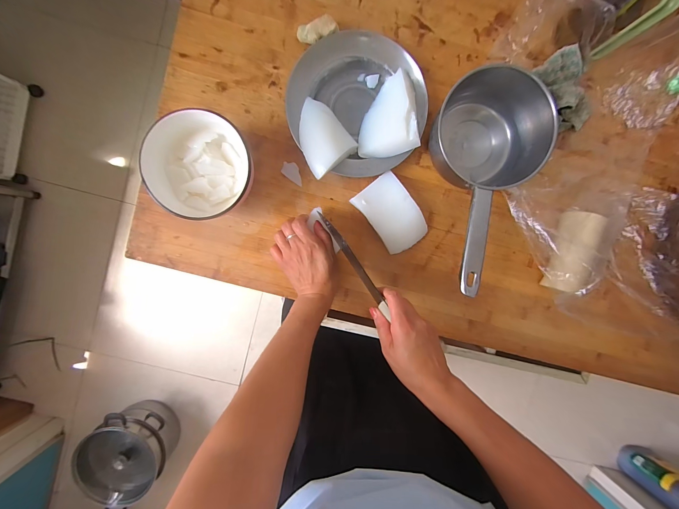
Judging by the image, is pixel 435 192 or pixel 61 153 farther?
pixel 61 153

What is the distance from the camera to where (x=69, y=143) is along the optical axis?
3.684ft

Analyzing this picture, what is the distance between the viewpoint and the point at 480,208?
0.382 meters

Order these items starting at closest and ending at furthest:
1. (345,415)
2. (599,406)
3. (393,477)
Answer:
1. (393,477)
2. (345,415)
3. (599,406)

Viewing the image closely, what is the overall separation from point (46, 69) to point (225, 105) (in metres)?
1.150

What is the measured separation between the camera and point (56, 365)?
1153 mm

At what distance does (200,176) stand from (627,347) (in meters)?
0.743

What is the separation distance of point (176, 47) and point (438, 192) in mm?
455

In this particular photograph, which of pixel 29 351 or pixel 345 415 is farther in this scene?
pixel 29 351

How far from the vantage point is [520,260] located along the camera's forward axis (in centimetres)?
47.5

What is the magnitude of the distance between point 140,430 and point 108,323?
16.52 inches

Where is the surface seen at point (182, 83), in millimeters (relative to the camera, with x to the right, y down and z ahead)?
(-237, -259, 432)

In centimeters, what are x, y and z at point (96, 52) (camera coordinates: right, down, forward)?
(-93.9, -78.3, 110.3)

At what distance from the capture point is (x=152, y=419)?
1042 millimetres

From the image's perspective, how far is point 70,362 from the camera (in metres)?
1.134

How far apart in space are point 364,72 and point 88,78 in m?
1.290

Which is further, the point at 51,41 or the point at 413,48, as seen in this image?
the point at 51,41

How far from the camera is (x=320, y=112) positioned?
0.420 meters

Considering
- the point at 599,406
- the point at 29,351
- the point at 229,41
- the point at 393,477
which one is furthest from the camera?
the point at 599,406

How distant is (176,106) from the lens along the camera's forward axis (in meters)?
0.431

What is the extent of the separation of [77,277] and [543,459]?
1.630 metres

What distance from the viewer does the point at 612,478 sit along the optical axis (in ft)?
4.046

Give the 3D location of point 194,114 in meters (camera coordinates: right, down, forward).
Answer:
(-0.194, -0.187, 0.381)
